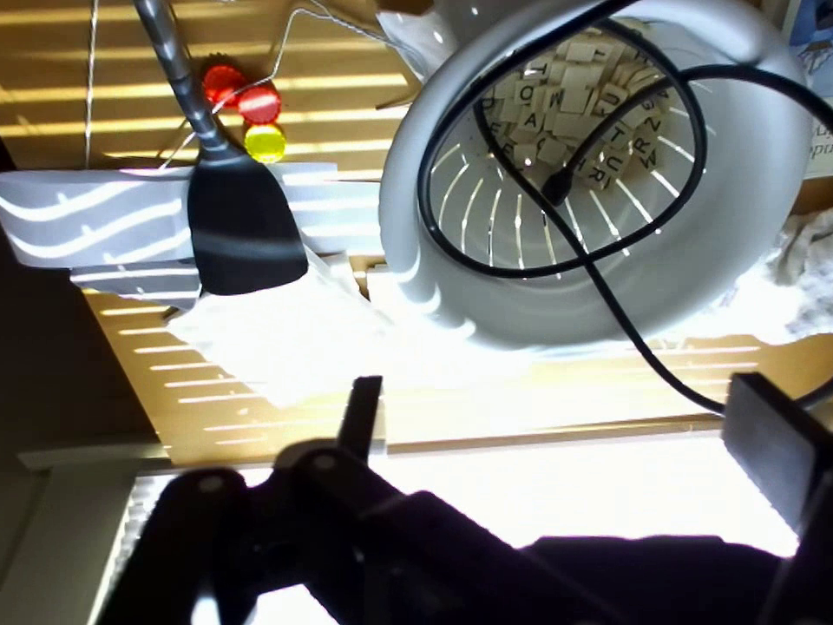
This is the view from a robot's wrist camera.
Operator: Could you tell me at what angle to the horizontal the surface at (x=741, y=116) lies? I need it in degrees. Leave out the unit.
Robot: 80
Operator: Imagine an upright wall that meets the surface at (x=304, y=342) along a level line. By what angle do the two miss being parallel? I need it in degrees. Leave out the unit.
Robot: 87
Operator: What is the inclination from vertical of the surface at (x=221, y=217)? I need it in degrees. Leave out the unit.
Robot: 61
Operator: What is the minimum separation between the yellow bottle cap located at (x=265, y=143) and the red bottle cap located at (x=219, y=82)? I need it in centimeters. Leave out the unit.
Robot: 2
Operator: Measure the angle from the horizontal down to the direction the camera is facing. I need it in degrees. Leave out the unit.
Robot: 48
